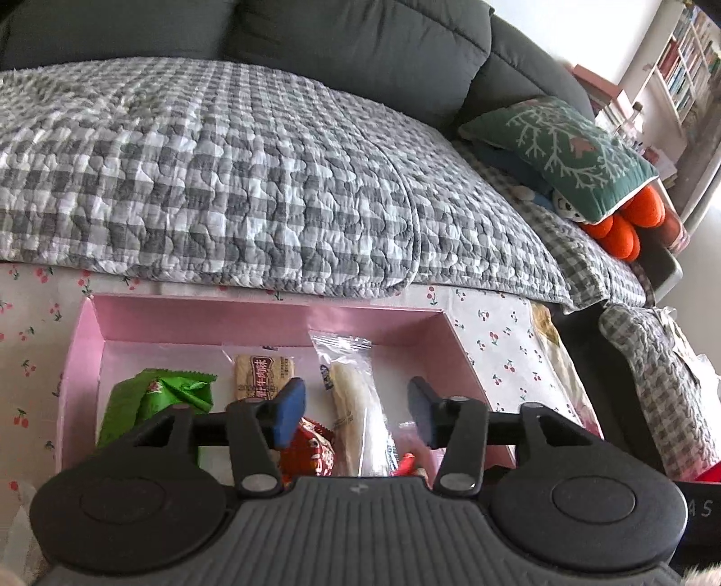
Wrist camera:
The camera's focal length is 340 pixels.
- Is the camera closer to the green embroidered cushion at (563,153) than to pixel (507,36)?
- Yes.
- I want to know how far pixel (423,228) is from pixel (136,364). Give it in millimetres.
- The straight-line distance between pixel (423,228) and pixel (136,364) is 274 mm.
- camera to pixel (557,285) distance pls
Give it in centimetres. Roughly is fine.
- The distance from the camera to pixel (557,285) is 43 cm.
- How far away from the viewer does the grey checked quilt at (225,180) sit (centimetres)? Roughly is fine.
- From the lens, the grey checked quilt at (225,180) is about 23 cm away.
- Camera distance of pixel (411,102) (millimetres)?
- Pixel (411,102) sits 630 mm from the camera.
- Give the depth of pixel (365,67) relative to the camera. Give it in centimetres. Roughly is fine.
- In this image, the depth of pixel (365,67) is roughly 54 cm.
